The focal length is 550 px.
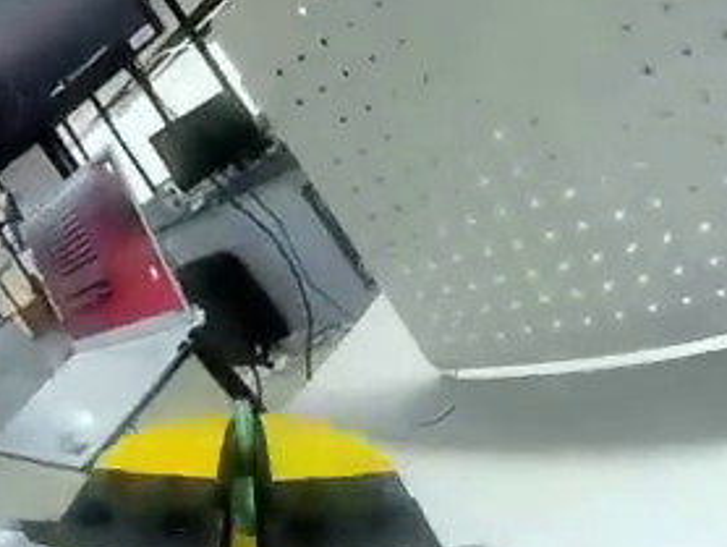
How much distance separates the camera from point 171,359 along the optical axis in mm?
622

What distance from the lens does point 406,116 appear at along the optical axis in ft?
1.16

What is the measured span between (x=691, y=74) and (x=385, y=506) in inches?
10.76

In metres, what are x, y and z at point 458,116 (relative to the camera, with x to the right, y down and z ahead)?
(0.062, -0.095, 0.336)

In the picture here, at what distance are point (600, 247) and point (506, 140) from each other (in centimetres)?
9.7

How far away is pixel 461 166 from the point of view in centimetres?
36.0

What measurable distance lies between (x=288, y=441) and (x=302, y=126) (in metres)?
0.34

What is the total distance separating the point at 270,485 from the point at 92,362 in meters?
0.79

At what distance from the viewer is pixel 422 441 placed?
18.13 inches

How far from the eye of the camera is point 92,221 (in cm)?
69.4

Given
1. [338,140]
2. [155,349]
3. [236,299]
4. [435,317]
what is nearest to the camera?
[338,140]

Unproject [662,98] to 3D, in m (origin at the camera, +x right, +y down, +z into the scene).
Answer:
(0.170, -0.083, 0.263)

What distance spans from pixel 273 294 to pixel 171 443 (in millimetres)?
2680

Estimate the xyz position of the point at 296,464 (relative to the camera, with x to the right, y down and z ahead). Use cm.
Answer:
(-1.0, 3.3, 9.2)

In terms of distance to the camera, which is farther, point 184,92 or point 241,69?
point 184,92

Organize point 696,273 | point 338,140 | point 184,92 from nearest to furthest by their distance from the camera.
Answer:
point 696,273 < point 338,140 < point 184,92

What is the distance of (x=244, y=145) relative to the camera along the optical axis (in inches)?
114.34

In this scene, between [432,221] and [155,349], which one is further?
[155,349]

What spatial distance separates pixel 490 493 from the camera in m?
0.37

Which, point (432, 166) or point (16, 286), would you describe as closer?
point (432, 166)

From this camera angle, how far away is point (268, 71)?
1.265ft

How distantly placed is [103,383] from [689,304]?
26.11 inches

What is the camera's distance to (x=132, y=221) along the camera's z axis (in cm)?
65.0
